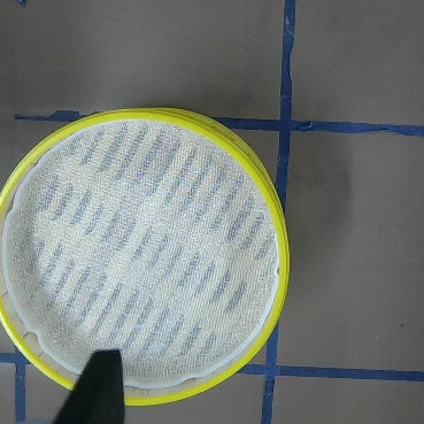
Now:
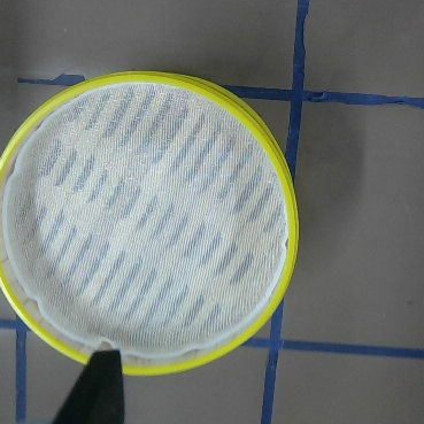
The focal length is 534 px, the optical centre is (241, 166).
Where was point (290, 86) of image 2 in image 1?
[278, 117]
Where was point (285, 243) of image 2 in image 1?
[277, 269]
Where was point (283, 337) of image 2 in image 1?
[278, 363]
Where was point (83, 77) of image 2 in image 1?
[78, 113]
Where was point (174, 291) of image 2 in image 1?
[170, 320]
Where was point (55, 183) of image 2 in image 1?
[53, 217]
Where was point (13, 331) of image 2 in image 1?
[12, 365]
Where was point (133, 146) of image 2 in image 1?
[128, 180]
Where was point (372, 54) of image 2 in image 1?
[356, 85]
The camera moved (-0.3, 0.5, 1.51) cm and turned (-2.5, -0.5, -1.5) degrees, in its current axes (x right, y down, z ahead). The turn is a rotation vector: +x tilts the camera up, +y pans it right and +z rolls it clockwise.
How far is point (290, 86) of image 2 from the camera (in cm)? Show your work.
Match in image 1: (278, 117)
Lens distortion: small
With the camera's turn undone = (278, 117) rotated by (2.5, 0.5, 1.5) degrees = (284, 94)
Disparity in y = 94 − 86 = 8 px, too small to triangulate
Depth ≈ 47.3 cm
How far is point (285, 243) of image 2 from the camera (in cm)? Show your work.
Match in image 1: (277, 269)
Lens distortion: small
With the camera's turn undone = (277, 269) rotated by (2.5, 0.5, 1.5) degrees = (279, 246)
Disparity in x = 279 − 285 = -6 px, too small to triangulate
Depth ≈ 39.2 cm
